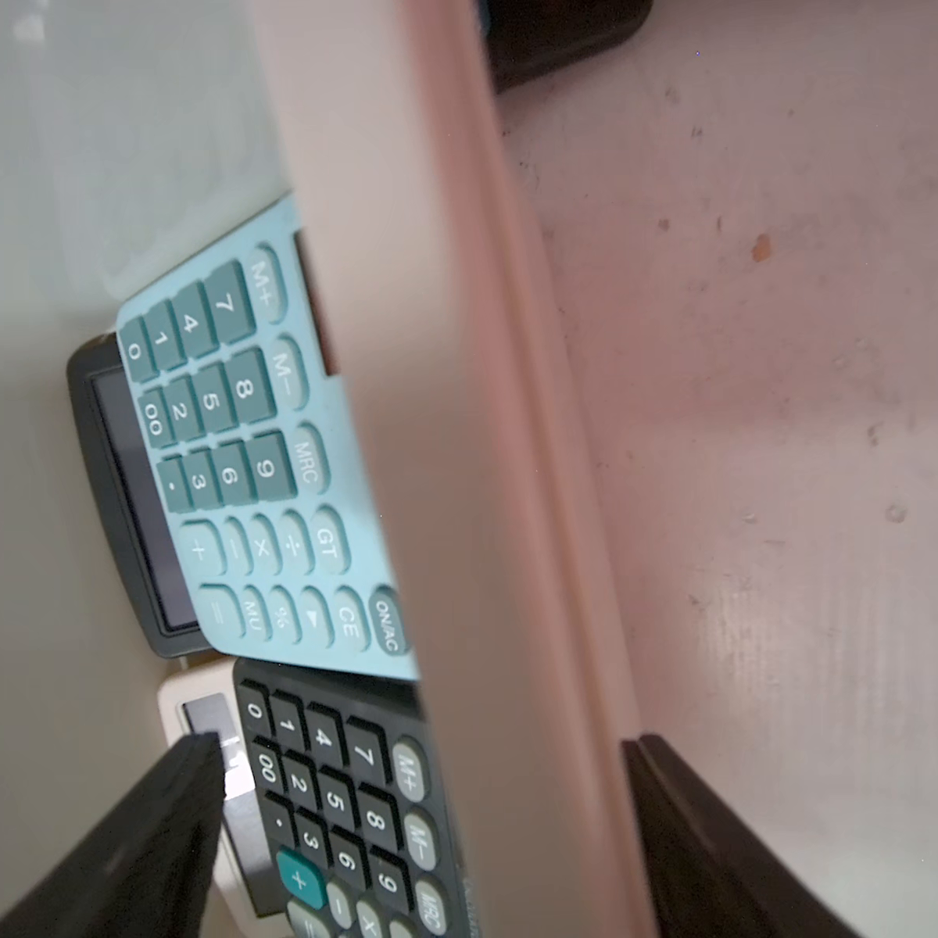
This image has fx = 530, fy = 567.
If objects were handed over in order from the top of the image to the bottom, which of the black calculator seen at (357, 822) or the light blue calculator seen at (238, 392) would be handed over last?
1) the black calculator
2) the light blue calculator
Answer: 1
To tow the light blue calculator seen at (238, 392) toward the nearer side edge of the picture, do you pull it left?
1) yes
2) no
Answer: 1
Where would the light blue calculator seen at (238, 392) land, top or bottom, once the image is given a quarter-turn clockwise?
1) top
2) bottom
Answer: 1
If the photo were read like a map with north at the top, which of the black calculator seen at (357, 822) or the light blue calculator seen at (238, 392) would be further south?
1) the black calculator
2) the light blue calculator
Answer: 1
